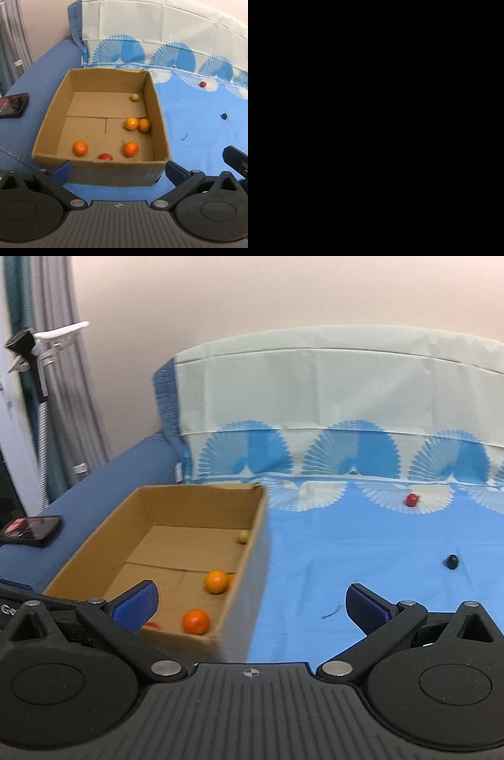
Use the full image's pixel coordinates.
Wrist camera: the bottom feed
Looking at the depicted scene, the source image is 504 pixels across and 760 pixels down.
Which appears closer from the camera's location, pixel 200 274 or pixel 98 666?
pixel 98 666

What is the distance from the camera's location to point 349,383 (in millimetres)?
673

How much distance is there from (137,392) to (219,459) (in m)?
0.50

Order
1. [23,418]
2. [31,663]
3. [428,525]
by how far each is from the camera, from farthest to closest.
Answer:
[23,418] → [428,525] → [31,663]

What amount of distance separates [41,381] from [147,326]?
42.0 centimetres

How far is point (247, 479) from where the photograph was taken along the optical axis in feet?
2.69

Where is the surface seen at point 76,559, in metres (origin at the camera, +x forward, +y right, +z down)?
(0.409, -0.287, 0.082)

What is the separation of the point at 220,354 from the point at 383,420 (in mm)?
480

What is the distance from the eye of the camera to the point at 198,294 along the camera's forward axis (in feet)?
2.48

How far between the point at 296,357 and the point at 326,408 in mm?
157

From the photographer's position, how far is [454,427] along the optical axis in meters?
0.63

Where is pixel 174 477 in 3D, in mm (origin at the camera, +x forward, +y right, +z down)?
(789, -215, -84)

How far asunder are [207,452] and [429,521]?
2.006ft

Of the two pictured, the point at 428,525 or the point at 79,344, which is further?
the point at 79,344

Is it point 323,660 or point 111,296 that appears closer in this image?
point 323,660

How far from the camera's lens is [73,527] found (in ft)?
1.52

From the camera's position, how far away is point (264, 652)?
0.38 meters

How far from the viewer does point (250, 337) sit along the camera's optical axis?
0.70 meters

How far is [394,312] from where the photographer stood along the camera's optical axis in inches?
25.37

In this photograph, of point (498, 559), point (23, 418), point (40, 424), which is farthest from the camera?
point (23, 418)

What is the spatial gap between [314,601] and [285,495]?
343 millimetres

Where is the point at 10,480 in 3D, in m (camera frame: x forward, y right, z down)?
(0.924, -1.032, -0.128)

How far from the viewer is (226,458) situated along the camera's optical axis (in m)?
0.81
